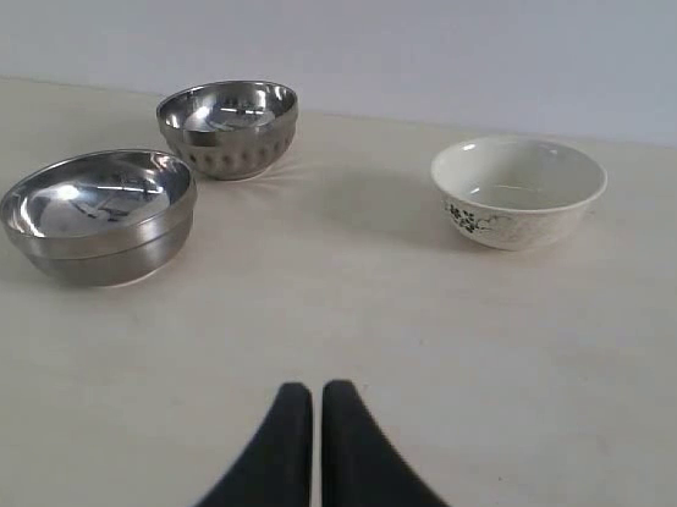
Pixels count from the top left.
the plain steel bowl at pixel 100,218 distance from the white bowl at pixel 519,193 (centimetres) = 34.6
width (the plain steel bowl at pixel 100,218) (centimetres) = 12.5
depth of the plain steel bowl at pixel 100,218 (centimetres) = 48.0
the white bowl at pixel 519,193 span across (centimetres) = 11.2
